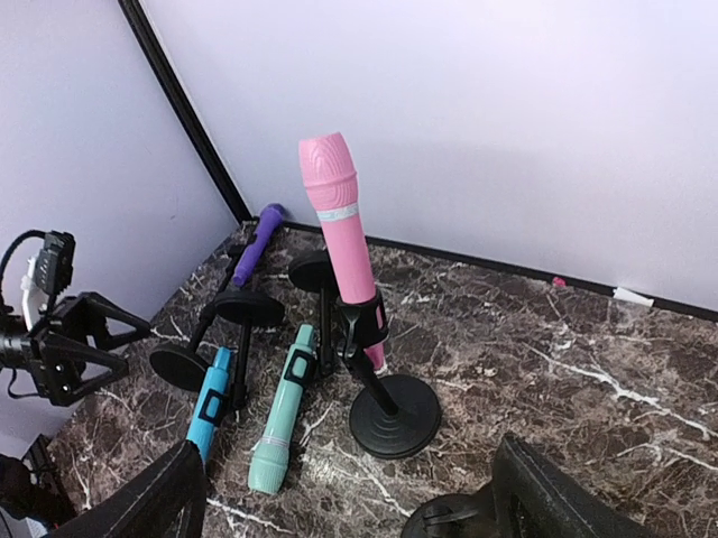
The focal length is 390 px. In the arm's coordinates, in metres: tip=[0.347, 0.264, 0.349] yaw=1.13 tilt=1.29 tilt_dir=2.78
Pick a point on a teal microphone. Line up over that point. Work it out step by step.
Teal microphone: at (270, 462)
Spot straight below the gripper: below the image
Error right in the image: about -0.183 m
Error up in the image: about 0.115 m
Image right, in the arm's axes = (cos(yaw), sin(yaw)) = (cos(1.13), sin(1.13)) = (0.427, 0.904)
Image up, in the arm's axes = (-sin(yaw), cos(yaw)) = (-0.904, 0.427)
Move = error right * image right + error up * image up = -0.183 * (0.427, 0.904) + 0.115 * (-0.904, 0.427) = (-0.182, -0.116) m
Target = tip + move = (0.347, 0.264) + (-0.182, -0.116) = (0.165, 0.148) m
Length of the move = sqrt((-0.182)^2 + (-0.116)^2) = 0.216 m
Already lined up (within 0.02 m)? 0.216 >= 0.02, so no
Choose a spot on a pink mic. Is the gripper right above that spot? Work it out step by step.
Pink mic: at (325, 157)
Spot straight below the gripper: below the image
Error right in the image: about -0.026 m
Error up in the image: about 0.240 m
Image right, in the arm's axes = (cos(yaw), sin(yaw)) = (cos(1.13), sin(1.13)) = (0.427, 0.904)
Image up, in the arm's axes = (-sin(yaw), cos(yaw)) = (-0.904, 0.427)
Move = error right * image right + error up * image up = -0.026 * (0.427, 0.904) + 0.240 * (-0.904, 0.427) = (-0.228, 0.079) m
Target = tip + move = (0.347, 0.264) + (-0.228, 0.079) = (0.119, 0.343) m
Length of the move = sqrt((-0.228)^2 + 0.079^2) = 0.241 m
Lined up (within 0.02 m)? 0.241 >= 0.02, so no
